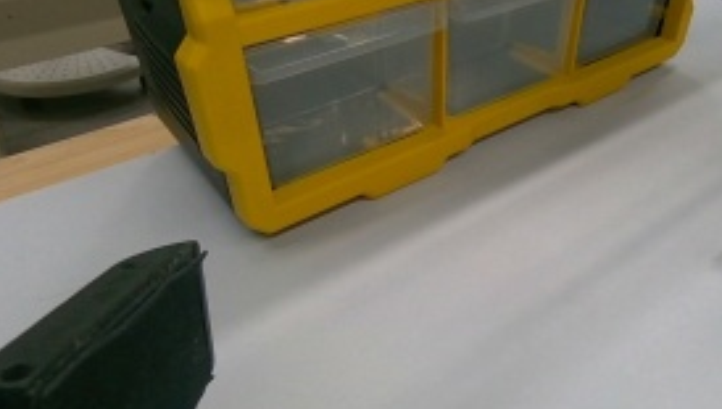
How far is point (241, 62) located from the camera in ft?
0.854

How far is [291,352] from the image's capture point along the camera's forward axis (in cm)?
26.2

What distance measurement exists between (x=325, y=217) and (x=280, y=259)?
1.61 inches

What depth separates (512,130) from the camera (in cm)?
40.2

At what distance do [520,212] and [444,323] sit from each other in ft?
0.317

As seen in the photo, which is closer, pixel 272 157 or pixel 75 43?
pixel 272 157

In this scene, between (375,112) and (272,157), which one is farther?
(375,112)

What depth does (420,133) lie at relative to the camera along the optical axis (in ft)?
1.174

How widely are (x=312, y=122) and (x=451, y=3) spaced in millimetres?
100

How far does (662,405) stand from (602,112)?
25.2cm

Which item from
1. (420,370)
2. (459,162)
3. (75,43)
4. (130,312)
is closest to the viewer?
(130,312)

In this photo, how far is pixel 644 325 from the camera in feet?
0.832

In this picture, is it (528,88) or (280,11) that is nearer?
(280,11)

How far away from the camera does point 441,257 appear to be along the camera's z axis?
0.303 m

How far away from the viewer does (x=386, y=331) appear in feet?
0.871

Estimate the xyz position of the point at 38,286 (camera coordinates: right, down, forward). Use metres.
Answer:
(-0.166, 0.043, 0.311)

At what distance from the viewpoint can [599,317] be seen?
0.260 meters

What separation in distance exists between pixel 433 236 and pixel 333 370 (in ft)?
0.331

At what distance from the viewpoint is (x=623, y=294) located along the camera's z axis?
27.0 cm

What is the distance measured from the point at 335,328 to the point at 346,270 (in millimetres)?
39

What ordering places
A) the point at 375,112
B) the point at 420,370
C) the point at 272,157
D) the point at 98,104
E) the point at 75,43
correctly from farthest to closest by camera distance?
the point at 98,104, the point at 75,43, the point at 375,112, the point at 272,157, the point at 420,370

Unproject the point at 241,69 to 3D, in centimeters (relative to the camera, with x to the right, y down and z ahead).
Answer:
(-5.2, -5.9, 26.2)

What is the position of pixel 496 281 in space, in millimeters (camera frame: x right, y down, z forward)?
(69, 39, 285)
